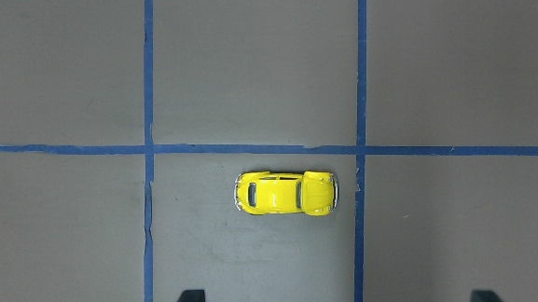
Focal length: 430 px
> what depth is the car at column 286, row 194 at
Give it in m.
About 0.456 m from the camera.
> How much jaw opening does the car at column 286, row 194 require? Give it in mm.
Around 45 mm, I'd say.
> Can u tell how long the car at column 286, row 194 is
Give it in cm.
close to 11.5 cm
